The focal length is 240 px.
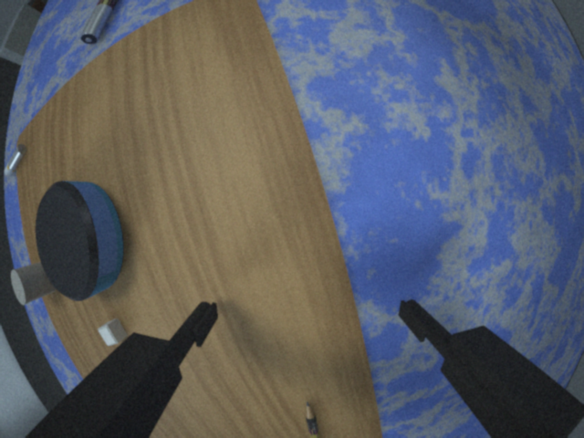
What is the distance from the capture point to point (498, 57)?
120mm

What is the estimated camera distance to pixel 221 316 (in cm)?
14.1

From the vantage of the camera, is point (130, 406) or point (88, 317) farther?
point (88, 317)

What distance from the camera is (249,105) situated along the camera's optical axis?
129 millimetres

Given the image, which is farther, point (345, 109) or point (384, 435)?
point (384, 435)

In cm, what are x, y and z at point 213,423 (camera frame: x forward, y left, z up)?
(15.2, 7.3, -18.9)

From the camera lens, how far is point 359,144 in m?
0.13

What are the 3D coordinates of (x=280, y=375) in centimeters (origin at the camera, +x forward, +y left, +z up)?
(14.4, 0.8, -11.2)

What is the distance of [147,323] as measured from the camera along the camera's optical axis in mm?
143

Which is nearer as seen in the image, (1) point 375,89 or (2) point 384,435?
(1) point 375,89

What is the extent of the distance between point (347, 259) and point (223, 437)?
215mm

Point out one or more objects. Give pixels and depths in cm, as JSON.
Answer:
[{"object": "can", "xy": [78, 238], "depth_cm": 10.3}, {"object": "cube", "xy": [112, 332], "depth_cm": 13.0}, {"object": "battery", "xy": [99, 34], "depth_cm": 11.7}, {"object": "cylinder", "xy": [36, 280], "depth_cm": 11.9}]

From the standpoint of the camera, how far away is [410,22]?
121 millimetres

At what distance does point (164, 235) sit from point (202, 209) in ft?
0.11

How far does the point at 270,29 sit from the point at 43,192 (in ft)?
0.82

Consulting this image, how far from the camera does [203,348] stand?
144mm

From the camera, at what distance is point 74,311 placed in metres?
0.15

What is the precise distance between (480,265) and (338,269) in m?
0.11
